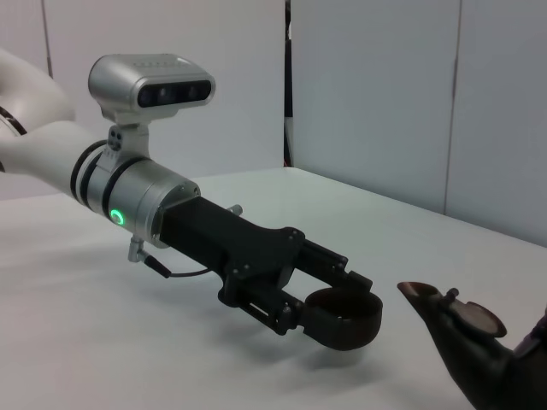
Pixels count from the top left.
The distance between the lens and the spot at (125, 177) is 37.6cm.
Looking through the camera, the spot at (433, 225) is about 66.2cm away.
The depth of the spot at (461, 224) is 66.5cm.
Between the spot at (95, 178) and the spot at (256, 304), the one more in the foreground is the spot at (256, 304).
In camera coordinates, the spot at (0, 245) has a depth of 59.1cm.
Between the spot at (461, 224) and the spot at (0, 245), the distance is 55.4cm.
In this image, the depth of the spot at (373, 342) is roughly 38.8cm.
